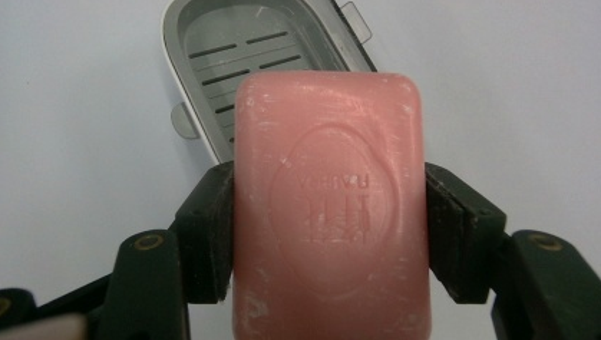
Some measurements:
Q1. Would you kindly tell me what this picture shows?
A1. It shows a pink bar of soap held between the jaws of a dark gripper, with a slotted grey soap dish on the pale surface beyond.

Q2. the depth at the dish at (214, 56) in m?
A2. 0.159

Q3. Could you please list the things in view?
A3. Pink soap bar, grey soap dish, dark gripper fingers, pale surface.

Q4. How far does the surface at (39, 280) lie from the point of view of this shot in m?
A4. 0.169

Q5. How far does the camera sit from the surface at (159, 180) in m?
A5. 0.183

Q6. Which one's nearer, the surface at (122, 144) or the surface at (220, 154)?
A6. surface at (220, 154)

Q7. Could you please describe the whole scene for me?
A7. A dark two-fingered gripper is holding a pink bar of soap with an oval design and lettering pressed into its face. Behind it, a grey soap dish with slots in its base rests on a plain, pale surface.

